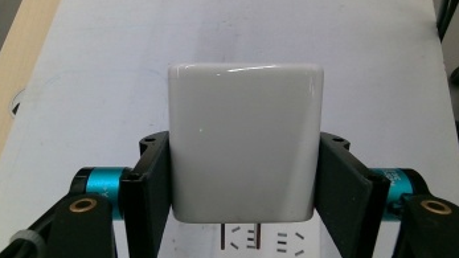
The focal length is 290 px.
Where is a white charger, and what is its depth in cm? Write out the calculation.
Position in the image: (245, 106)
Edges: (245, 64), (245, 222)
Span in the image = 222 − 64 = 158 px
True span ≈ 5.4 cm
Distance = focal length × true span / span in the image = 290 × 5.4 / 158 = 9.9 cm
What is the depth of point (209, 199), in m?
0.098
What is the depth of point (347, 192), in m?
0.082
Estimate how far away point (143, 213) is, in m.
0.077
